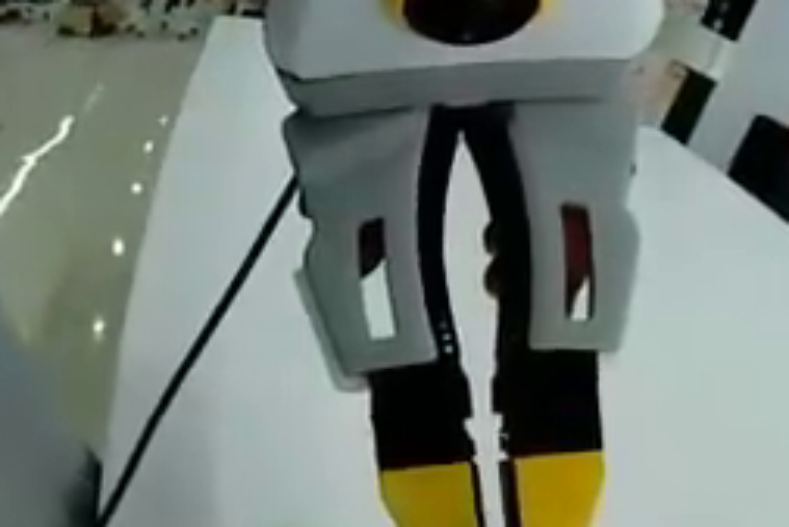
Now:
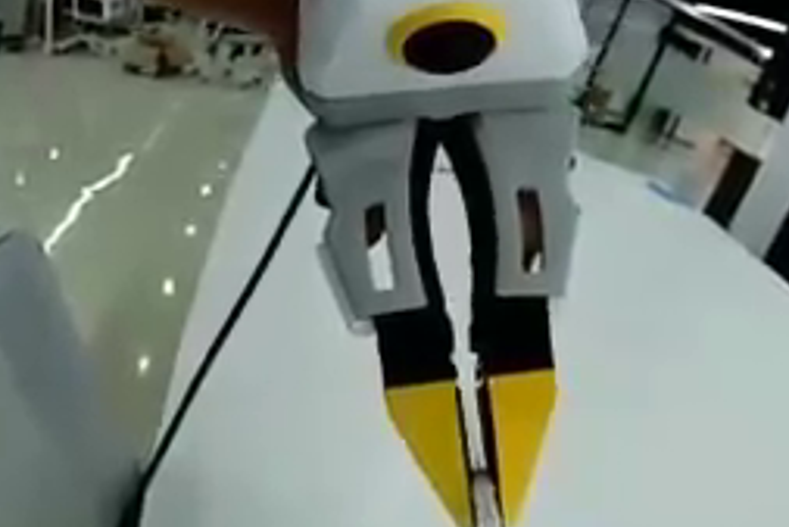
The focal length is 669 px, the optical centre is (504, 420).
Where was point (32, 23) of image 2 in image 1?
out of view
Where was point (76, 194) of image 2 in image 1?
[18, 165]
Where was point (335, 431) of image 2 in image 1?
[310, 386]
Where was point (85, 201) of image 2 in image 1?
[28, 169]
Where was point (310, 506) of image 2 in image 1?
[291, 475]
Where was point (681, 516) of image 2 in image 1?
[689, 451]
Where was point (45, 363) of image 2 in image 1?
out of view
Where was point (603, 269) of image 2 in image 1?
hidden
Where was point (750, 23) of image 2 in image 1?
out of view
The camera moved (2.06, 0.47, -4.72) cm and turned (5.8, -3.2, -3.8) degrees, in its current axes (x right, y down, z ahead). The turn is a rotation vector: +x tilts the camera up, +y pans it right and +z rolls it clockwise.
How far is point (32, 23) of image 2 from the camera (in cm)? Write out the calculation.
Same point in image 1: out of view, so can't triangulate
Estimated depth ~ 355.5 cm
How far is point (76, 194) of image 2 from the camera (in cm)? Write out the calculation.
Same point in image 1: (18, 165)
Lens distortion: too large to triangulate
Estimated depth ~ 240.9 cm
